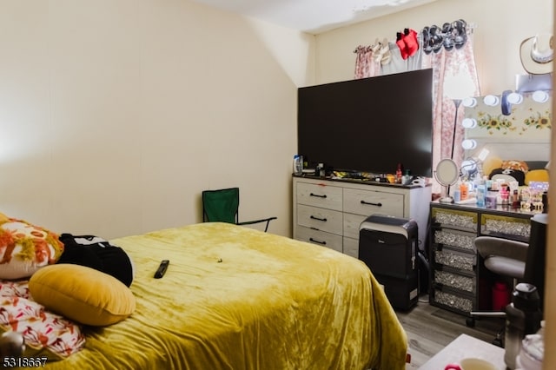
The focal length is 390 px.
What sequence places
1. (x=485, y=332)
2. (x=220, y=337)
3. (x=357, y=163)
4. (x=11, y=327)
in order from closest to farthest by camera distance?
1. (x=11, y=327)
2. (x=220, y=337)
3. (x=485, y=332)
4. (x=357, y=163)

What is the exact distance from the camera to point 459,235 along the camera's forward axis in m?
2.97

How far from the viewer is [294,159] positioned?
4516mm

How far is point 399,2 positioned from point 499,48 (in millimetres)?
992

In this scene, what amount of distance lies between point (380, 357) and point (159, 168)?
2.33 m

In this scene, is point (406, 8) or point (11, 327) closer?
point (11, 327)

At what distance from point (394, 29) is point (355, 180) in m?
1.57

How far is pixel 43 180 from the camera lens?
9.19 feet

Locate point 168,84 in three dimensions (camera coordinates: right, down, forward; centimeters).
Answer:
(-96, -88, 343)

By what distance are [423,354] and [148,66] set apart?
3001 mm

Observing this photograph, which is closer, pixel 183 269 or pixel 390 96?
pixel 183 269

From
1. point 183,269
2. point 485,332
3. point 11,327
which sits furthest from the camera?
point 485,332

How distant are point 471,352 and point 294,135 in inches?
133

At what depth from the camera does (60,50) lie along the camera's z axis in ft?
9.28

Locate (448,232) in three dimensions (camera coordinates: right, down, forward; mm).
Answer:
(1318, 366, 3023)

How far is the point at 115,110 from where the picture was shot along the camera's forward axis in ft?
10.3

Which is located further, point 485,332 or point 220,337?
point 485,332

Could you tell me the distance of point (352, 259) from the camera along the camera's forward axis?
2.22 m

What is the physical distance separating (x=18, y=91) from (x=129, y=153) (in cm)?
86

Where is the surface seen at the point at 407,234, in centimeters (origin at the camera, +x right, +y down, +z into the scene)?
(101, 39, 304)

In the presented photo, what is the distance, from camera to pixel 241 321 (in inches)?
60.7

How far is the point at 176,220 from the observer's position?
3.58m

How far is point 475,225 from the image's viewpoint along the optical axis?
9.43 ft
